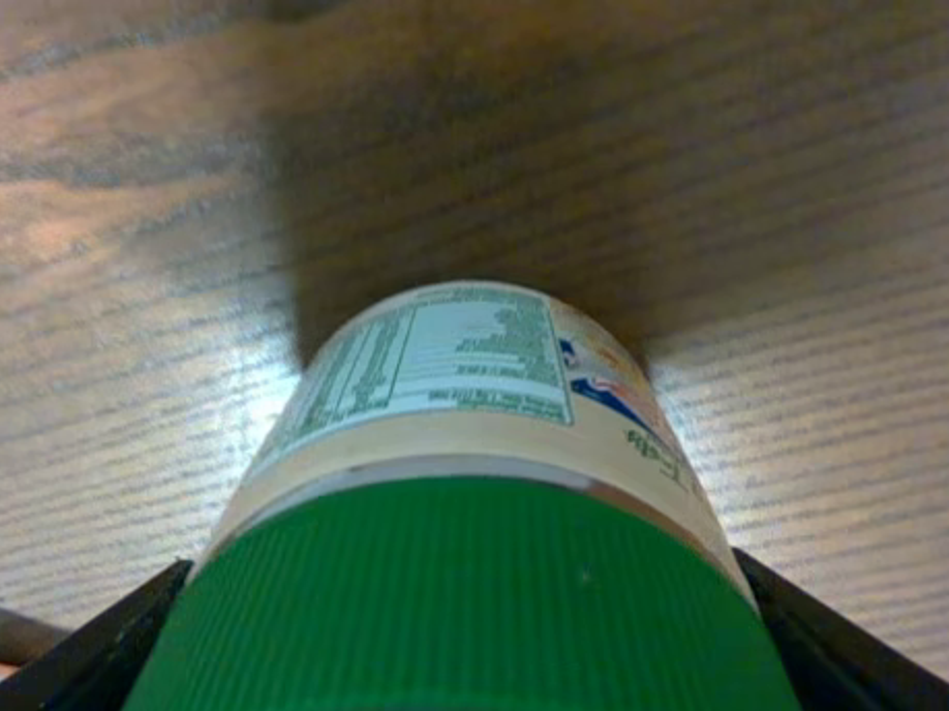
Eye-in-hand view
Up or down in image to aim the gripper at the lid = up
